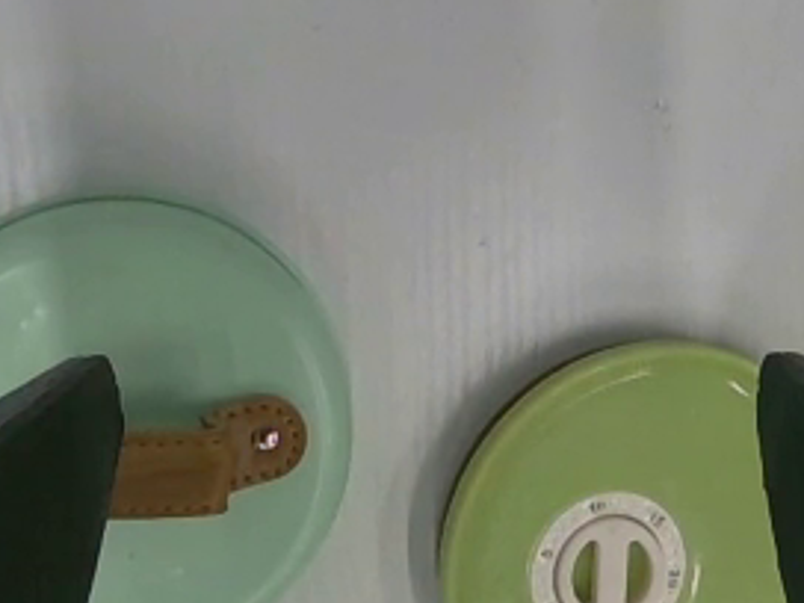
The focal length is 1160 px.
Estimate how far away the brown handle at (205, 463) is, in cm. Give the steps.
Actual size ≈ 1.9 cm
Endpoints: (195, 428), (221, 513)
Size in the image = √((221 - 195)² + (513 - 428)²) = 89 px
Distance from the camera = focal length × actual size / size in the image = 1160 × 1.9 / 89 = 24.8 cm
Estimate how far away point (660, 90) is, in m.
0.30
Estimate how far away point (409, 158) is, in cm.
28.4
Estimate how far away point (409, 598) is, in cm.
29.4
